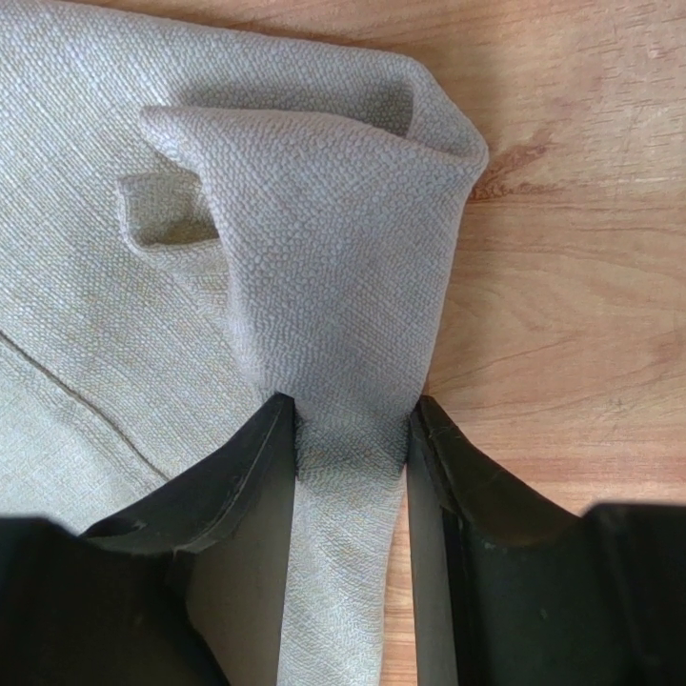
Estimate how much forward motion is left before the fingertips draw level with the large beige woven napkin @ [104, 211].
The forward offset of the large beige woven napkin @ [104, 211] from the gripper's fingertips along the approach axis is 0.025 m.

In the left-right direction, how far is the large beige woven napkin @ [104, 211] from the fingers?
Measured left/right from the fingertips, the large beige woven napkin @ [104, 211] sits 0.053 m to the left.

